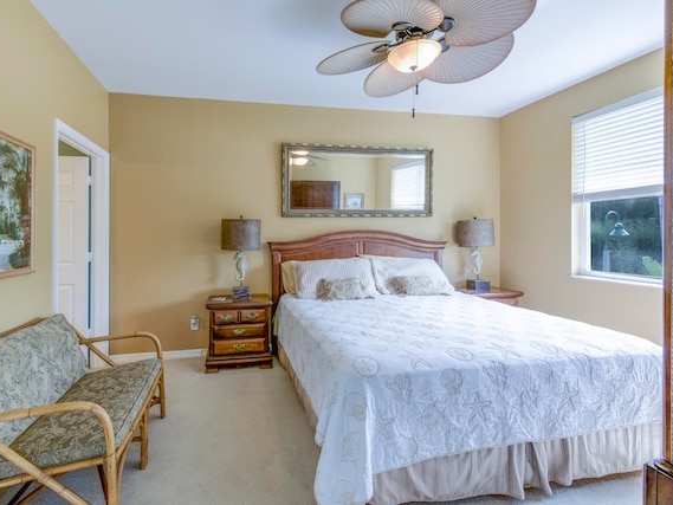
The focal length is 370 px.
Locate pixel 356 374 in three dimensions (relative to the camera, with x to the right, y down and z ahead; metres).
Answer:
(0.09, 0.54, 1.66)

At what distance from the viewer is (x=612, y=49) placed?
2.90 m

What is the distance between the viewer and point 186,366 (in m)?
3.65

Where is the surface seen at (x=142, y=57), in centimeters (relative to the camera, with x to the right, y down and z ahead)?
(-155, -156, 297)

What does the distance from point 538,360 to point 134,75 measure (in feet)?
12.4

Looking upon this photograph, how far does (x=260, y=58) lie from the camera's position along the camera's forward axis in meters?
3.01

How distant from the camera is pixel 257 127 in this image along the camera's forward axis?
3992 mm

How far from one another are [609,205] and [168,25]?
3.84 metres

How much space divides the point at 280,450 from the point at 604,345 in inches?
75.2

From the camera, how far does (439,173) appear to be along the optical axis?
450 centimetres

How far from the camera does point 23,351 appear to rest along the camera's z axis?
1.81m

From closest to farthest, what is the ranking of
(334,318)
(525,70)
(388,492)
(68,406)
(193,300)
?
(68,406), (388,492), (334,318), (525,70), (193,300)

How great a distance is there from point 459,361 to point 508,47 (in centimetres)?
176

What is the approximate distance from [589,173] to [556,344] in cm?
222

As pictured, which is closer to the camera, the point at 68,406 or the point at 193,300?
the point at 68,406

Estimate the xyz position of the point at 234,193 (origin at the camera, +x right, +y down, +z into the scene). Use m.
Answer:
(-1.08, -0.63, 3.95)

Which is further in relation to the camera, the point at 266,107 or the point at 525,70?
the point at 266,107

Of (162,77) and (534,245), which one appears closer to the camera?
(162,77)

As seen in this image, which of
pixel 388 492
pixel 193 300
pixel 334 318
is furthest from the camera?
pixel 193 300

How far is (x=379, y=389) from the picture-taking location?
1.64m

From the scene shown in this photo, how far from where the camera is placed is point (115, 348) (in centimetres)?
374

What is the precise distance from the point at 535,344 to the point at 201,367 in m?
2.92

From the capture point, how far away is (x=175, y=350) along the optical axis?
3.86 metres
